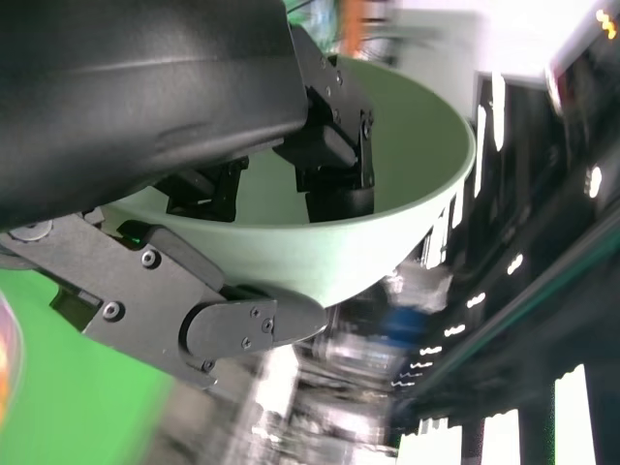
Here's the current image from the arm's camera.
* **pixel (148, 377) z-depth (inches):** 26.1
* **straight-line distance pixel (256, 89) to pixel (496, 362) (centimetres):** 463.0
